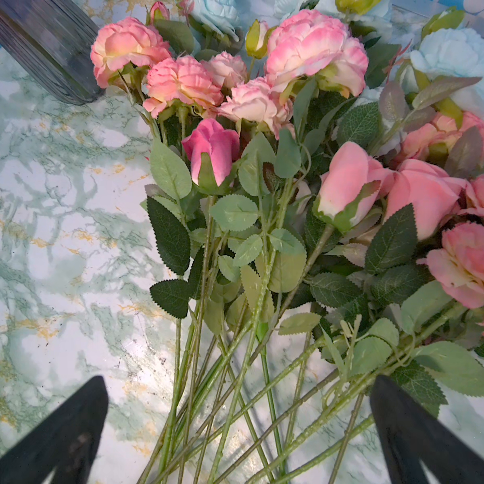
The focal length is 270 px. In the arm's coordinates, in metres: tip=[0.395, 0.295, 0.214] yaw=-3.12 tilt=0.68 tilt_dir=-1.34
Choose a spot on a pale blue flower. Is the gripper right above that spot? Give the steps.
Pale blue flower: at (454, 53)
Where the gripper would land: (261, 332)
Offset right in the image ≈ 0.142 m
Offset up in the image ≈ 0.188 m
Image right, in the arm's axes = (cos(yaw), sin(yaw)) = (cos(-3.12), sin(-3.12)) = (-1.000, -0.022)
Image up, in the arm's axes = (-sin(yaw), cos(yaw)) = (0.022, -1.000)
Move = offset right × image right + offset up × image up = 0.142 × (-1.000, -0.022) + 0.188 × (0.022, -1.000) = (-0.138, -0.191) m
New position = tip + move = (0.395, 0.295) + (-0.138, -0.191) = (0.257, 0.104) m
Distance to move = √((-0.138)² + (-0.191)²) = 0.236 m
Lined up (within 0.02 m)? 0.236 ≥ 0.02, so no
